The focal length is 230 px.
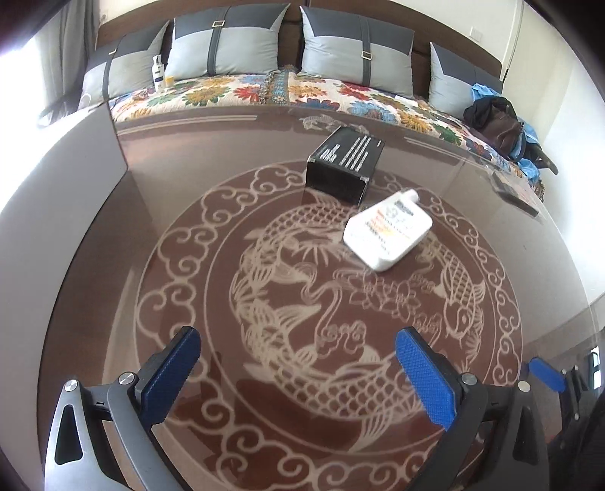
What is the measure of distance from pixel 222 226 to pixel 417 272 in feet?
0.549

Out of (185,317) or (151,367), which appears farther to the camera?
(185,317)

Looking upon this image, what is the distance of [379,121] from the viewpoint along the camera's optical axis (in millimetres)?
363

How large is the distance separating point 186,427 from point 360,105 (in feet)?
2.677

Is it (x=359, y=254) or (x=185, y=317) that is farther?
(x=359, y=254)

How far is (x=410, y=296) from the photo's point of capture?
0.165 metres

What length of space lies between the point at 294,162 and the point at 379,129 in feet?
0.686

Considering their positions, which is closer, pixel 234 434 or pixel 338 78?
pixel 234 434

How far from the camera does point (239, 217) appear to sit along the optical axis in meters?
0.191

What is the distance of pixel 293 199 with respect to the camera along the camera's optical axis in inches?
8.22

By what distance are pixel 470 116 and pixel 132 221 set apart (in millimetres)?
1339

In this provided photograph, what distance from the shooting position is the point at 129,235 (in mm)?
170

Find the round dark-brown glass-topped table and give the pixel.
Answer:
[159, 181]

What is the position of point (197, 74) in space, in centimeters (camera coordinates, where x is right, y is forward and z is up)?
(-43.9, 71.7, 83.7)

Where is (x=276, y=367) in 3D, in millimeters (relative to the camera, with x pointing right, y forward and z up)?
(-12, 129, -63)

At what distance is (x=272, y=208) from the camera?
20.0 centimetres

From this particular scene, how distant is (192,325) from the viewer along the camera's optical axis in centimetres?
13.7

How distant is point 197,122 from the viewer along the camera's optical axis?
29.8cm
